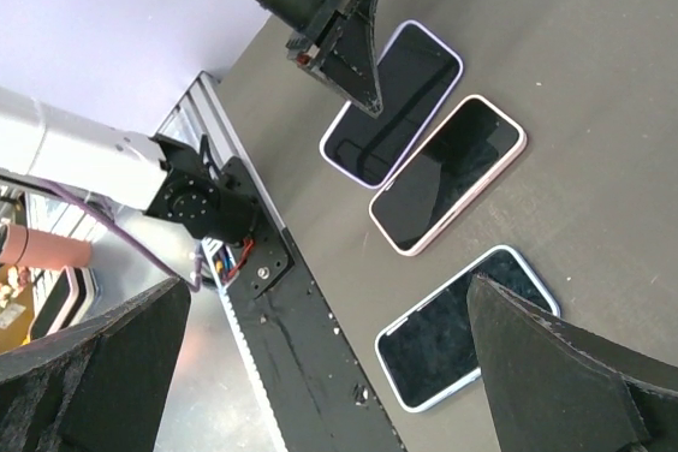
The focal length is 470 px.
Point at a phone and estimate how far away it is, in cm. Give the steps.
Position in the image: (418, 70)
Edge pixels: (345, 173), (438, 39)
Size in pixels = √((438 - 345)² + (173 - 39)²) = 163 px
Real size ≈ 16.1 cm
Distance from the camera = focal length · real size / size in pixels = 470 · 16.1 / 163 = 46.4 cm
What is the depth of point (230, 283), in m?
0.581
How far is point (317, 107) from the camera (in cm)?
56.9
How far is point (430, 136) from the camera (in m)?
0.445
